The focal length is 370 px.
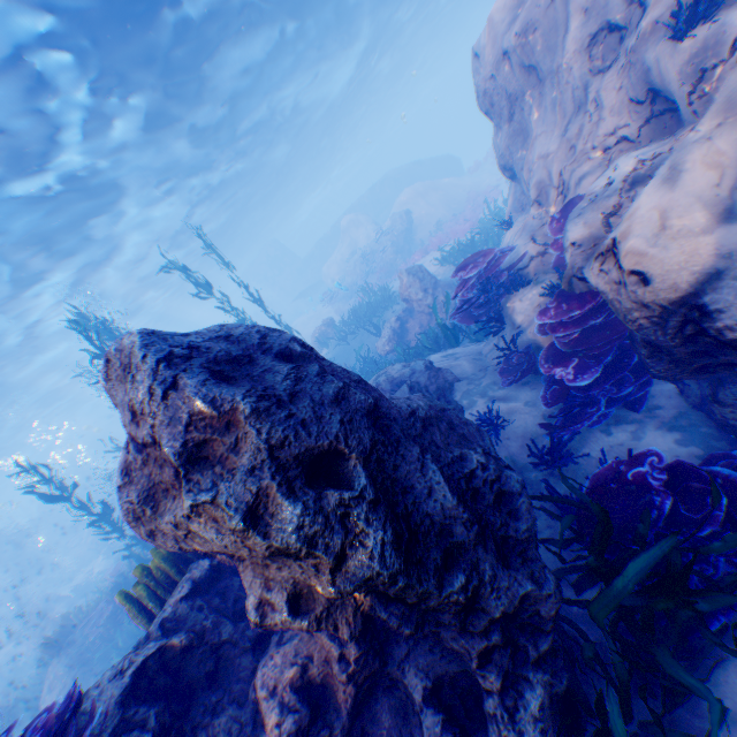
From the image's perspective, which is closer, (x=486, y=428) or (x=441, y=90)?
(x=486, y=428)

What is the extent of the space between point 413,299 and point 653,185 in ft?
32.6

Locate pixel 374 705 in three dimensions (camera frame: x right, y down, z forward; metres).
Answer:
(0.05, 2.85, 3.12)

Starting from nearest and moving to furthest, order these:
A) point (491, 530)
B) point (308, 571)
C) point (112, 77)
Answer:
point (308, 571), point (491, 530), point (112, 77)

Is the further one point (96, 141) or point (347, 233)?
point (347, 233)

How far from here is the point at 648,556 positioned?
8.23ft

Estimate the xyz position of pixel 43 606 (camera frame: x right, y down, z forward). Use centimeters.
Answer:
(-1702, 1244, 1928)

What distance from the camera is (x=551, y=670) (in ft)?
8.93

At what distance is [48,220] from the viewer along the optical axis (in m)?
14.7

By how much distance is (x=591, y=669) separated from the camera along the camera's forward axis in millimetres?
2781

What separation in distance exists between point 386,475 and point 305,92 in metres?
28.5

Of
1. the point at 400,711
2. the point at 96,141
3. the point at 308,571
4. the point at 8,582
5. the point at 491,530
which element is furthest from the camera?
the point at 8,582

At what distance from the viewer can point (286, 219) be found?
54.8 m

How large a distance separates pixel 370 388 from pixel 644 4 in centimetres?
659

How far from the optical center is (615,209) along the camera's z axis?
4738 millimetres

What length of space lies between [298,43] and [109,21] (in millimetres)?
11341

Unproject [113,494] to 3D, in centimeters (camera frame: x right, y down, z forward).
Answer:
(-2803, 1386, 4050)

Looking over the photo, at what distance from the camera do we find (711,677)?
2711mm

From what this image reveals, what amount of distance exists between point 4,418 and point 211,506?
38701 millimetres

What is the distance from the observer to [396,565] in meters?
2.31

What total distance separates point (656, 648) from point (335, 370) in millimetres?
3294

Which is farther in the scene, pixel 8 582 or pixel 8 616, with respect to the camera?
pixel 8 582

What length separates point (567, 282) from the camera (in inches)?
198
